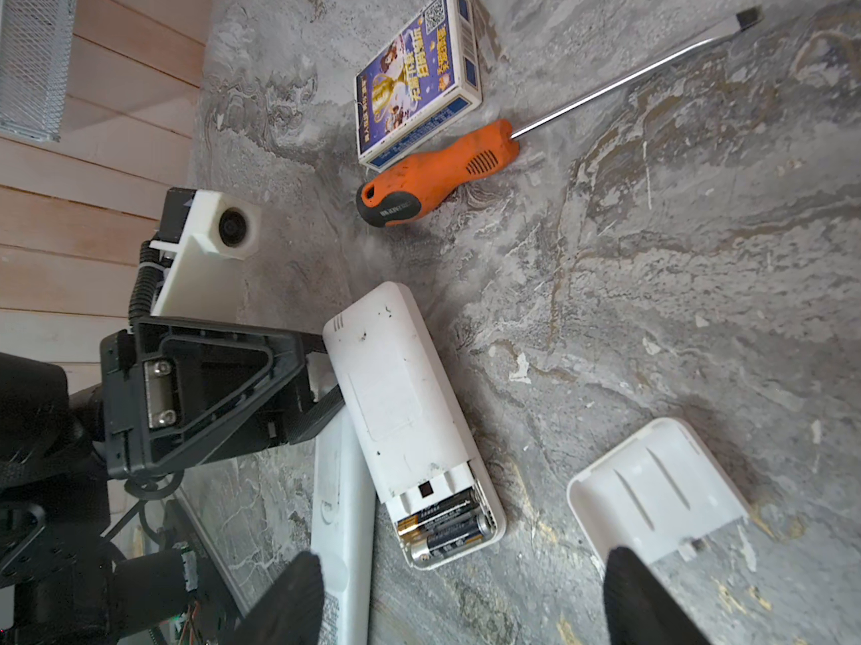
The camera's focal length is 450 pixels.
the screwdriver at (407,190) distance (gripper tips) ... 18.3 cm
